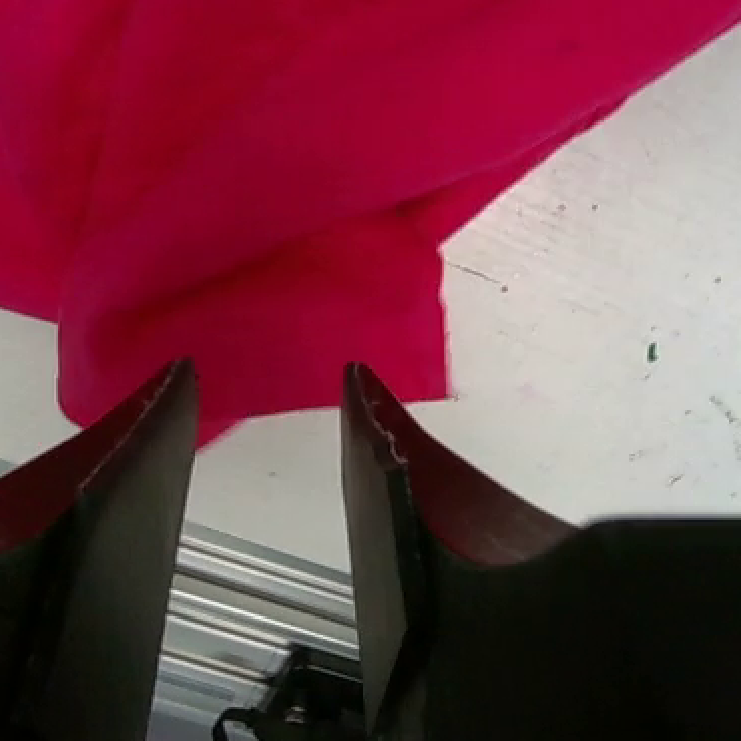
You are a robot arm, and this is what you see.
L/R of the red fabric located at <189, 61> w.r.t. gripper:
Left.
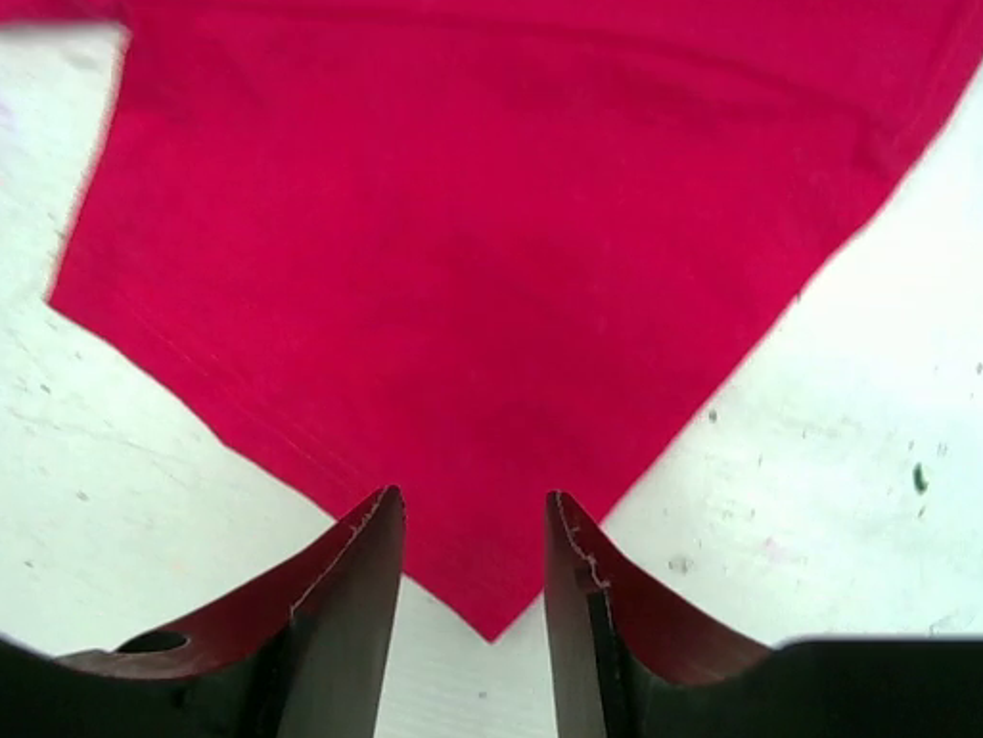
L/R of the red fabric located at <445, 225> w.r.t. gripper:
Left.
